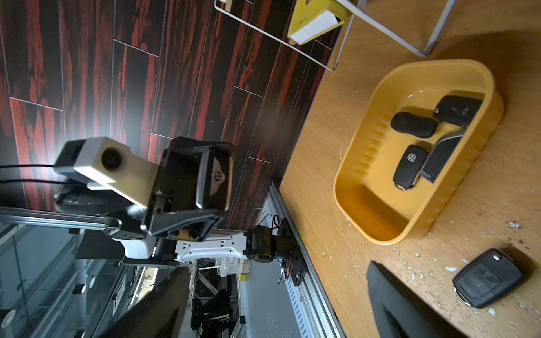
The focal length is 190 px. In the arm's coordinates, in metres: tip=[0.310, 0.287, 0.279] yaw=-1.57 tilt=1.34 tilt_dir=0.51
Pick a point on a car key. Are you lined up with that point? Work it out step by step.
Car key: at (217, 177)
Going straight down, the gripper lands at: (502, 286)
Gap right in the image ≈ -0.086 m
Gap up in the image ≈ 0.088 m
Image right, in the arm's axes = (cos(yaw), sin(yaw)) = (cos(-1.57), sin(-1.57)) = (0.001, -1.000)
Image up, in the arm's axes = (-sin(yaw), cos(yaw)) = (1.000, 0.001)
Move = gap right * image right + gap up * image up = -0.086 * (0.001, -1.000) + 0.088 * (1.000, 0.001) = (0.088, 0.086) m
Target = tip + move = (0.310, 0.287) + (0.088, 0.086) = (0.398, 0.373) m
Distance to move = sqrt(0.088^2 + 0.086^2) = 0.123 m
Lined up (within 0.02 m)? 0.123 >= 0.02, so no
